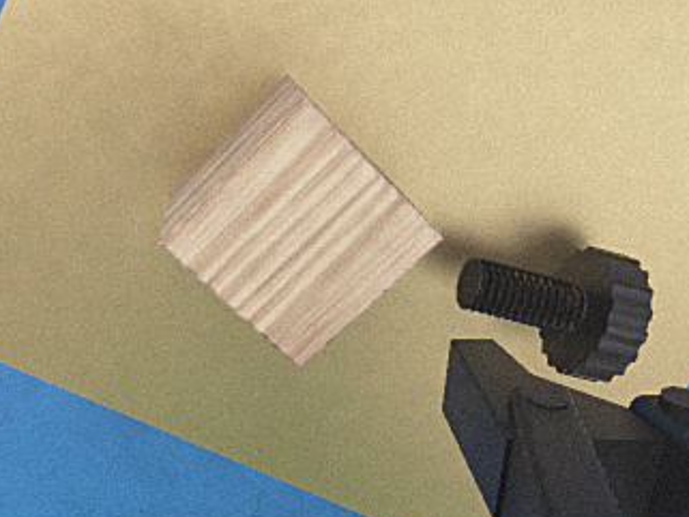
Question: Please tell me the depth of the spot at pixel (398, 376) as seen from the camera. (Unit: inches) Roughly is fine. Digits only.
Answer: 11

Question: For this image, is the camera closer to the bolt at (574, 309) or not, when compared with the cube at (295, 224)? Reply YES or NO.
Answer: NO

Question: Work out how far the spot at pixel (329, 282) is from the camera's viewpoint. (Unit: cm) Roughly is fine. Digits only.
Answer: 20

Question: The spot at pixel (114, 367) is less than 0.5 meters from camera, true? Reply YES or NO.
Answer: YES

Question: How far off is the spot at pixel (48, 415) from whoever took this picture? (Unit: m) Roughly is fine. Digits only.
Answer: 0.25

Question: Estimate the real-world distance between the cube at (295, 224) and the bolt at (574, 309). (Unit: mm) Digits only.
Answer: 92

